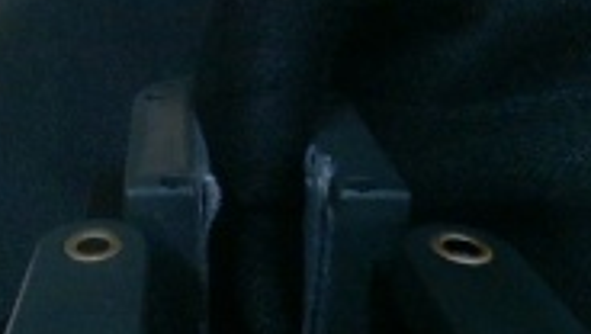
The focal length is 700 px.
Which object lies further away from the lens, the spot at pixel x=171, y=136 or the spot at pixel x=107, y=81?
spot at pixel x=107, y=81
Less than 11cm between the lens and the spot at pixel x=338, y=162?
Yes
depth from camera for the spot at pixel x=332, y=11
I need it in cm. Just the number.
10
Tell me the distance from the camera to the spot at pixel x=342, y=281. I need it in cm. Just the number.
8
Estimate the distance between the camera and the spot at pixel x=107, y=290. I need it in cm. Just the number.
7
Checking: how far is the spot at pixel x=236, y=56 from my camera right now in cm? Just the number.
10
